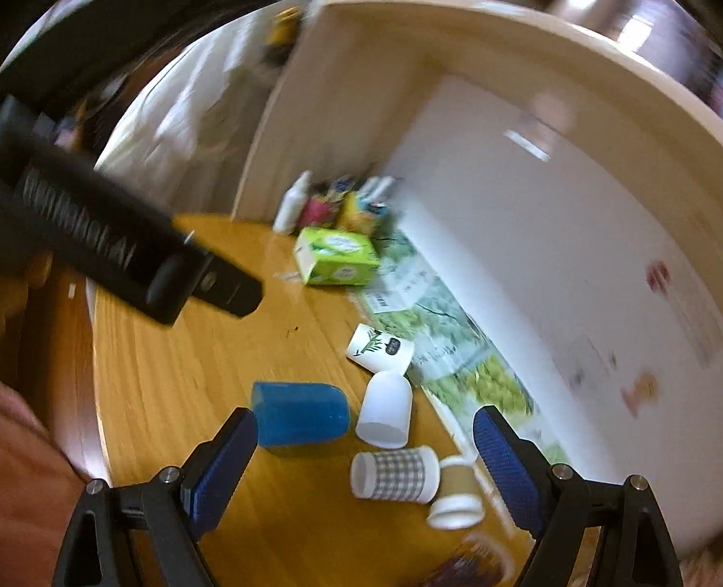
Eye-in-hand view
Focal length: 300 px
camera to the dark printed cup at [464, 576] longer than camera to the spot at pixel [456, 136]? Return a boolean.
false
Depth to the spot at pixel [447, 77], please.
roughly 18.7 inches
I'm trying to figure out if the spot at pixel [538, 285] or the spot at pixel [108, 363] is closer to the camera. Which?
the spot at pixel [108, 363]
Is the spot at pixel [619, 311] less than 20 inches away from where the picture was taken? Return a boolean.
true
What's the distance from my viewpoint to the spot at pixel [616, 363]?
roughly 11.7 inches
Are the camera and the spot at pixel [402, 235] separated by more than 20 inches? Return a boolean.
true
